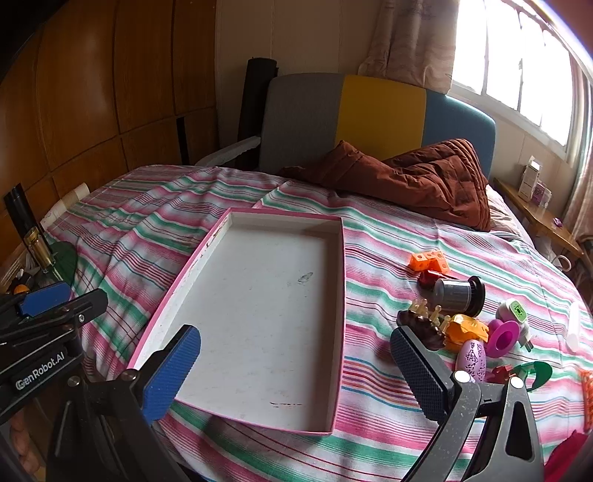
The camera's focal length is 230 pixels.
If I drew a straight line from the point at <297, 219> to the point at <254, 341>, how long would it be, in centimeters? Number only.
20.8
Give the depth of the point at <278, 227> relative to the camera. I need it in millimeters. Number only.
368
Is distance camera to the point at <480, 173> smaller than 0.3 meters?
No.
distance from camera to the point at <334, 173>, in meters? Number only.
0.456
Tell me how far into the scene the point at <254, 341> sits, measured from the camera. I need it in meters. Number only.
0.220
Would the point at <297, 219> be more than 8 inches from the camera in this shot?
Yes.
